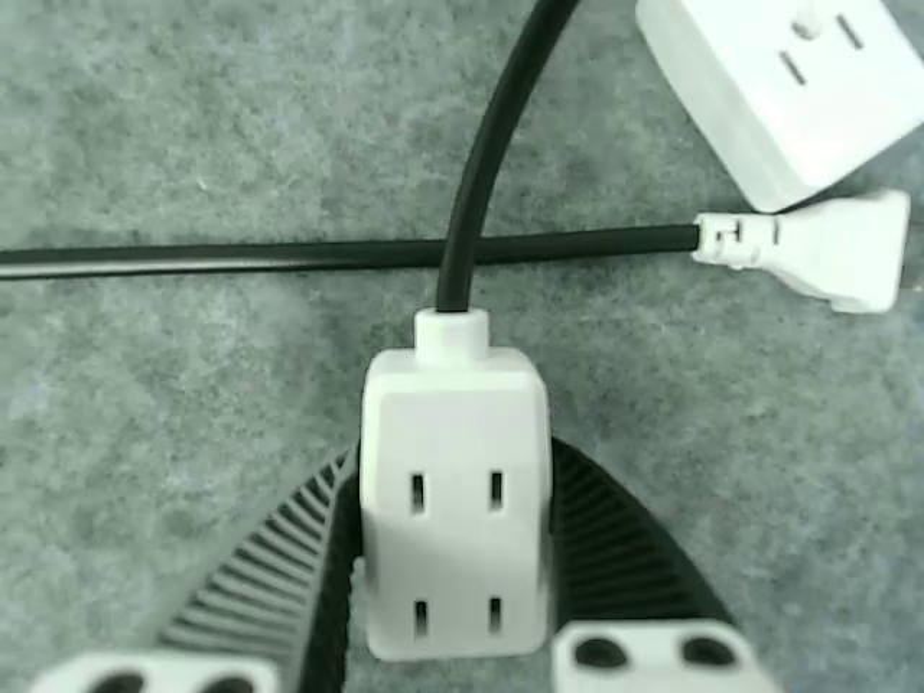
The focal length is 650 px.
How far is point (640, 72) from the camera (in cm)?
12.9
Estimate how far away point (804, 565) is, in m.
0.142
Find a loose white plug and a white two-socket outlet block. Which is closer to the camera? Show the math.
Loose white plug: at (814, 254), depth ≈ 12.5 cm
White two-socket outlet block: at (455, 534), depth ≈ 10.3 cm
Comparison: 10.3 < 12.5
Closer to the camera: white two-socket outlet block
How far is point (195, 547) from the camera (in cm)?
12.8
